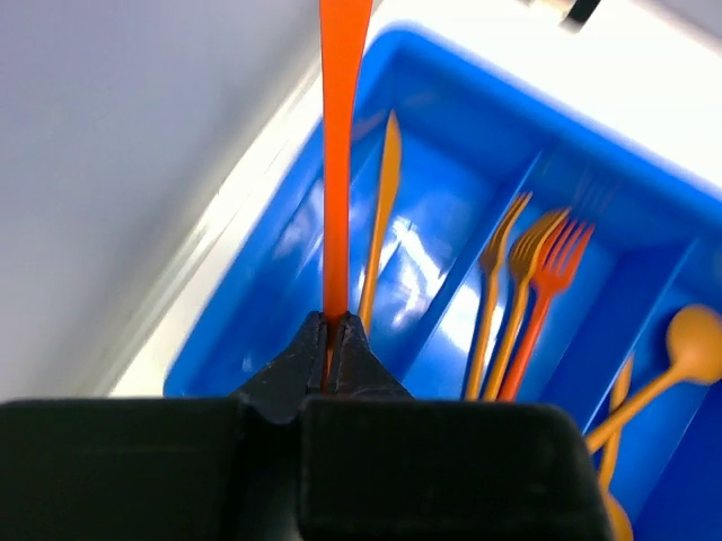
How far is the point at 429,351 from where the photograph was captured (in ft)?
0.854

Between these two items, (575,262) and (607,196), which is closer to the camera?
(607,196)

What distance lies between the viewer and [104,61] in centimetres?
17.4

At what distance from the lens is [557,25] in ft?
0.906

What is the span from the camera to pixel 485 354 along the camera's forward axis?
259 millimetres

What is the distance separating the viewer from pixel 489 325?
256 mm

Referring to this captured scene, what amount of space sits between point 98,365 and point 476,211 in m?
0.251

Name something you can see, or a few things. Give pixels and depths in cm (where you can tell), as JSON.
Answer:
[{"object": "orange knife", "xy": [388, 203], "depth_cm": 26.5}, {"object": "red-orange utensil", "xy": [339, 169]}, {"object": "blue tray", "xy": [474, 68], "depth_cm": 19.1}, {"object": "red fork", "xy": [551, 283], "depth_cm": 24.7}]

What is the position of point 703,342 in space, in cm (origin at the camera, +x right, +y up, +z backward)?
(19.4, -3.7, -24.2)

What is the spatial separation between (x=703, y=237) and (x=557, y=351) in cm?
9.4

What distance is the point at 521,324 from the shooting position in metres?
0.258

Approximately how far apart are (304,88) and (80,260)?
0.188 meters

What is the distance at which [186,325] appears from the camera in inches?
10.68

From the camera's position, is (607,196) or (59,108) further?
(607,196)

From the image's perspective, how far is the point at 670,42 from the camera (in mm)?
273

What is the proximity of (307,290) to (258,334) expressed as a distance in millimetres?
39

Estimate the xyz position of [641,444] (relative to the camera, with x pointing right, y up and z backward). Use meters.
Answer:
(0.168, -0.099, -0.254)
